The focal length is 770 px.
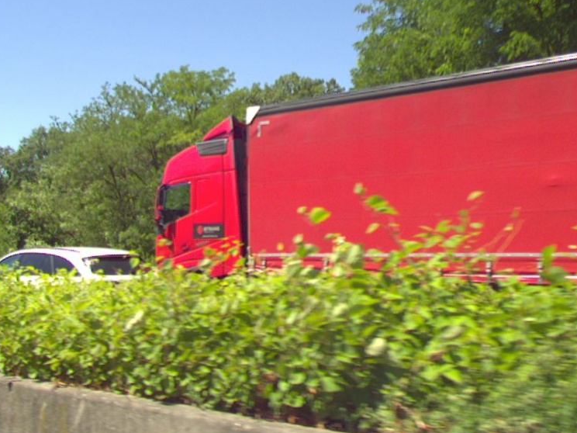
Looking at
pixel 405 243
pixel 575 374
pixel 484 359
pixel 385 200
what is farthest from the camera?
pixel 405 243

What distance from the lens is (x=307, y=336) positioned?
358 centimetres

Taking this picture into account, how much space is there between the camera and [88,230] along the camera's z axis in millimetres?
42576

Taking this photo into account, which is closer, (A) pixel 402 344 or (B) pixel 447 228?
(A) pixel 402 344

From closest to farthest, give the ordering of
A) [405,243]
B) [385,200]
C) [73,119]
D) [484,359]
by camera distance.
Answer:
[484,359] → [385,200] → [405,243] → [73,119]

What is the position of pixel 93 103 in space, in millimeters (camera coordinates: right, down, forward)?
(-12011, -6728, 47347)

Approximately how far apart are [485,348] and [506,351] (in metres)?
0.30

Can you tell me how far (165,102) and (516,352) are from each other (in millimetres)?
45117

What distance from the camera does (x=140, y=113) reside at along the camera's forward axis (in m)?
43.8

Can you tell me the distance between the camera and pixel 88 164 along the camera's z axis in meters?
40.9

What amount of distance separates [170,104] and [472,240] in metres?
43.7

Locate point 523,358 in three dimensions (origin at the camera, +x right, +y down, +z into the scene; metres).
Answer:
(0.79, 0.46, 2.62)

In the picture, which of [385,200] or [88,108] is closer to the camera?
[385,200]

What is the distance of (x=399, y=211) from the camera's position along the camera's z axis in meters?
3.36

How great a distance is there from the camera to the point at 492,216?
330 centimetres

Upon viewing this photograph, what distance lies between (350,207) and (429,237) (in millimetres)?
10966

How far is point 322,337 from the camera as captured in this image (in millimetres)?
3029

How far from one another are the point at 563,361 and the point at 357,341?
2.42ft

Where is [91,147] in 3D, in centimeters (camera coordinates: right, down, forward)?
(-1054, -355, 4105)

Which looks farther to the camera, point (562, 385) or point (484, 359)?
point (484, 359)

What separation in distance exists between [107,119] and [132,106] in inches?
168

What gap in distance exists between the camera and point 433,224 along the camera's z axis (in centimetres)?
337

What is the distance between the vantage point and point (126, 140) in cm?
4313
